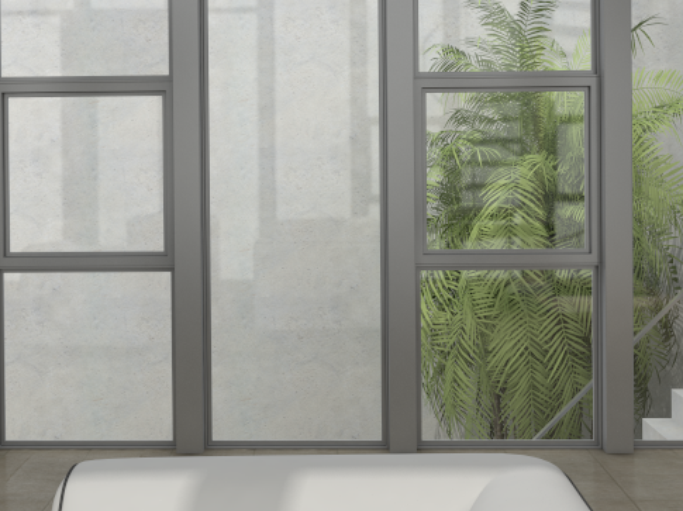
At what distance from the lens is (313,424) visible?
551 centimetres

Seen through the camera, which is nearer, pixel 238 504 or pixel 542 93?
pixel 238 504

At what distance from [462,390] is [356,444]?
0.51 metres

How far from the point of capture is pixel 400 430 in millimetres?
5401

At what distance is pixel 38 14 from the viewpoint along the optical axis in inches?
211

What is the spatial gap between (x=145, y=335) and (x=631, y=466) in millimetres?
2108

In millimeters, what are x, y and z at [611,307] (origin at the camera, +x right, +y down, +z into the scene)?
(1139, 216, 5368)

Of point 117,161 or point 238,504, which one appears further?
point 117,161

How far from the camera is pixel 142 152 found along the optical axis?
5.40 m

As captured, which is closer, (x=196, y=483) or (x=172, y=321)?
(x=196, y=483)

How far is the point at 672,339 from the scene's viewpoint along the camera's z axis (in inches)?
216

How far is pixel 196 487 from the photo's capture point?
2285mm

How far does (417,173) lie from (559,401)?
116cm

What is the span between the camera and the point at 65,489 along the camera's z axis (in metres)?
2.30

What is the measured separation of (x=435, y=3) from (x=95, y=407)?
231 cm

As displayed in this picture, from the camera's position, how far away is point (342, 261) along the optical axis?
5453 millimetres

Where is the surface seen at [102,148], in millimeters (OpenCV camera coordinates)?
(-1047, -467, 5403)

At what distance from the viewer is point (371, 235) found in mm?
5447

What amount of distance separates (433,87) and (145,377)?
1.78 metres

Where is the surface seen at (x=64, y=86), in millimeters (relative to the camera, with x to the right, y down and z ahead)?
(-1206, -733, 5344)

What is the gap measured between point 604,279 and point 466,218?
2.07ft
